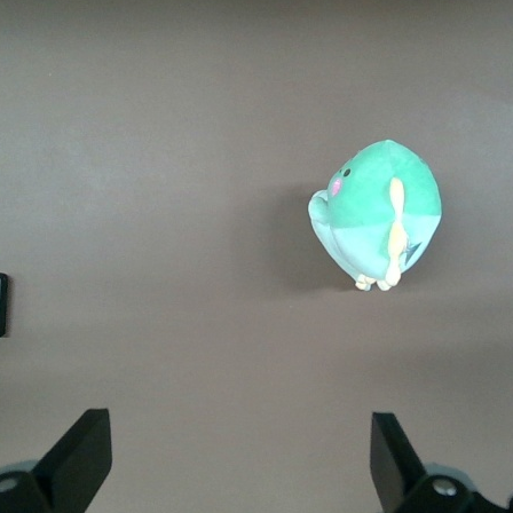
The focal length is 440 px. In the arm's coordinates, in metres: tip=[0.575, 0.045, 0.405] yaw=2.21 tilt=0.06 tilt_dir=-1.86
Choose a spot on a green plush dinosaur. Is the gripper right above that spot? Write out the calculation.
Green plush dinosaur: pixel (377, 214)
Going straight down, the gripper lands at: (274, 286)
Gap right in the picture: about 0.095 m
Gap up in the picture: about 0.084 m
Picture right, in the arm's axes = (cos(yaw), sin(yaw)) = (cos(2.21), sin(2.21)) = (-0.597, 0.803)
Picture up, in the arm's axes = (-sin(yaw), cos(yaw)) = (-0.803, -0.597)
Move = gap right * picture right + gap up * picture up = 0.095 * (-0.597, 0.803) + 0.084 * (-0.803, -0.597) = (-0.124, 0.026) m
Target = tip + move = (0.575, 0.045) + (-0.124, 0.026) = (0.451, 0.071) m
Length of the move = sqrt((-0.124)^2 + 0.026^2) = 0.127 m
Lined up (within 0.02 m)? 0.127 >= 0.02, so no
